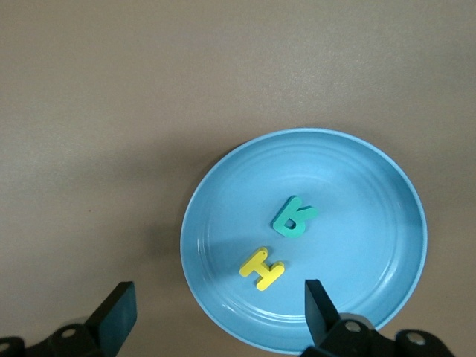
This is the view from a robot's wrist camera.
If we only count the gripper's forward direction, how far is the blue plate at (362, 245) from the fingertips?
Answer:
Around 3.2 inches.
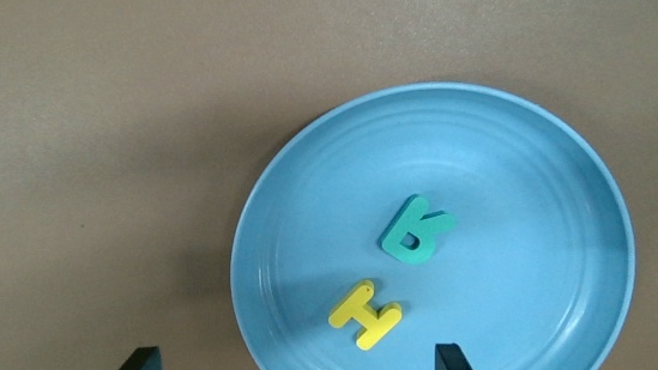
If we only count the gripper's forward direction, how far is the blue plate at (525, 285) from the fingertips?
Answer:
Around 3.2 inches.
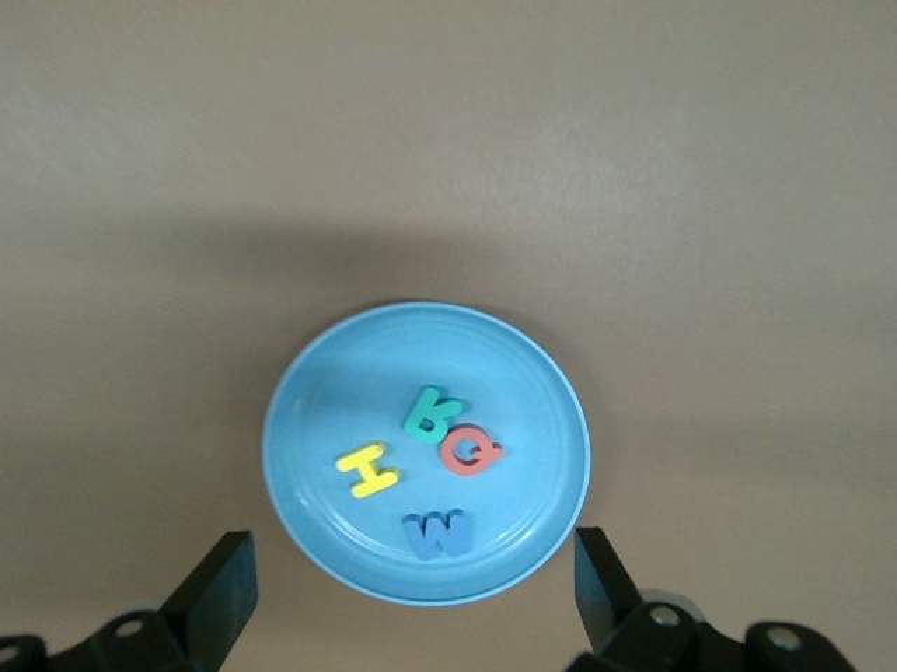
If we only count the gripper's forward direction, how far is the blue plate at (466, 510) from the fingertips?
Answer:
Around 7.1 inches.
